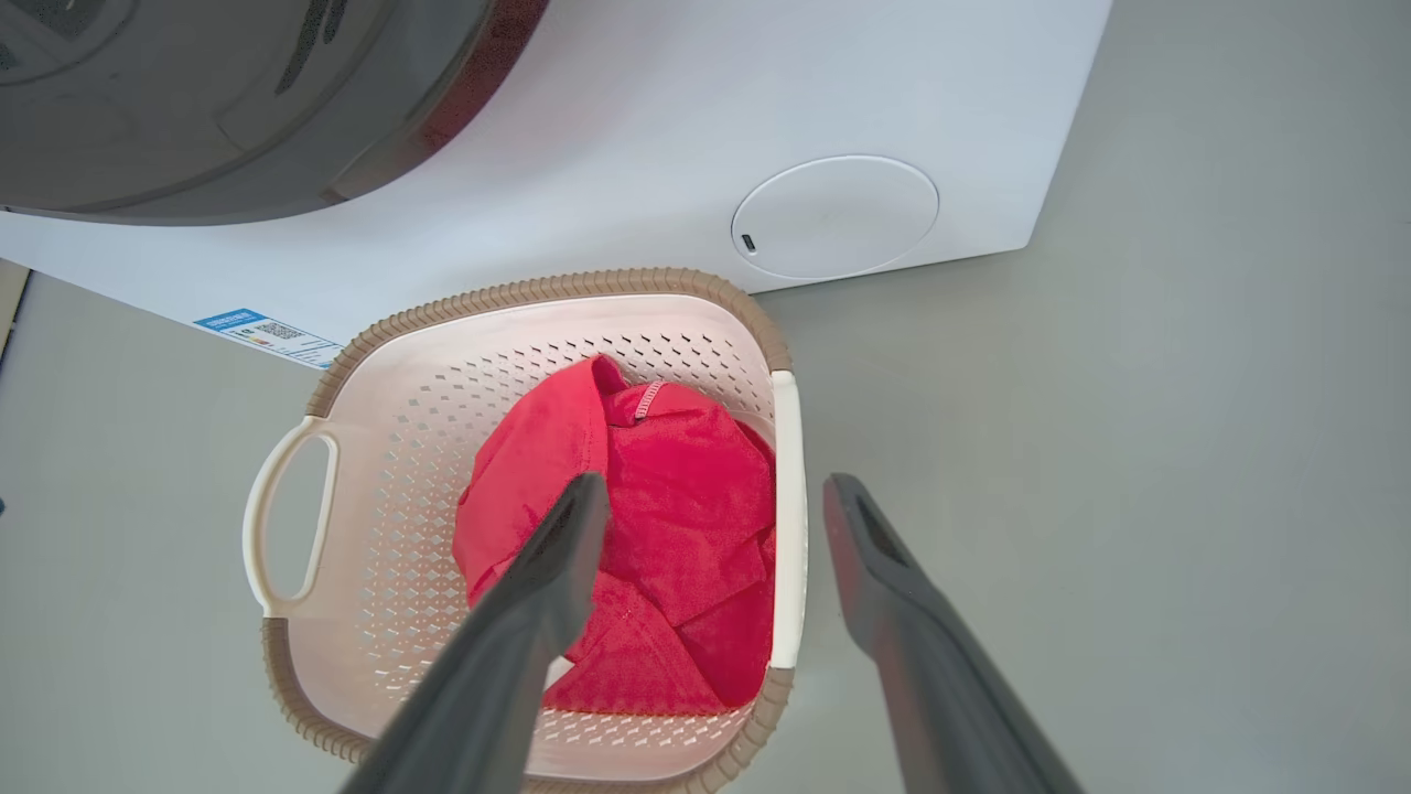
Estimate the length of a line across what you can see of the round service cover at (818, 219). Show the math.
Actual size ≈ 10.0 cm
Edge pixels: (731, 233), (938, 201)
Size in the image = sqrt((938 - 731)^2 + (233 - 201)^2) = 209 px
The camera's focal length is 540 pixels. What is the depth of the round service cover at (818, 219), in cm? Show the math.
Distance from the camera = focal length * actual size / size in the image = 540 * 10.0 / 209 = 25.8 cm
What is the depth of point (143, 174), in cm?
17.0
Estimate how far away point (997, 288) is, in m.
0.33
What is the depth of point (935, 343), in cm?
33.4
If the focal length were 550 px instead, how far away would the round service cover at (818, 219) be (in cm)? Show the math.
Distance from the camera = focal length * actual size / size in the image = 550 * 10.0 / 209 = 26.3 cm
